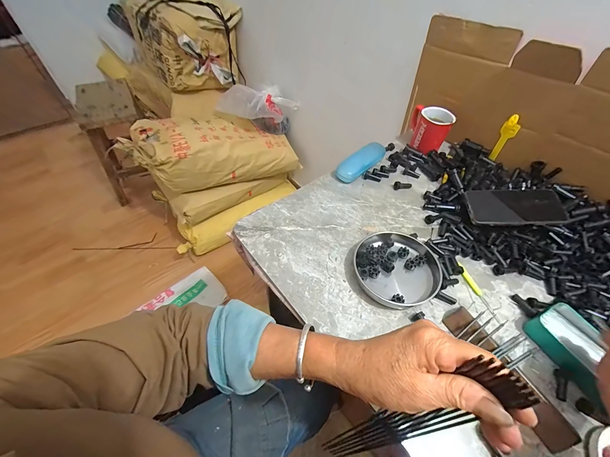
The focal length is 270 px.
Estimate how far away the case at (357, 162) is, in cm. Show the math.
Edge pixels: (337, 178), (382, 145)
True size ≈ 12.9 cm
Size in the image = √((382 − 337)² + (178 − 145)²) = 56 px
Depth = focal length × true size / size in the image = 270 × 12.9 / 56 = 62.2 cm
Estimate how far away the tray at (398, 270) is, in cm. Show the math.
Edge pixels: (355, 271), (442, 271)
True size ≈ 14.6 cm
Size in the image = 442 − 355 = 87 px
Depth = focal length × true size / size in the image = 270 × 14.6 / 87 = 45.3 cm
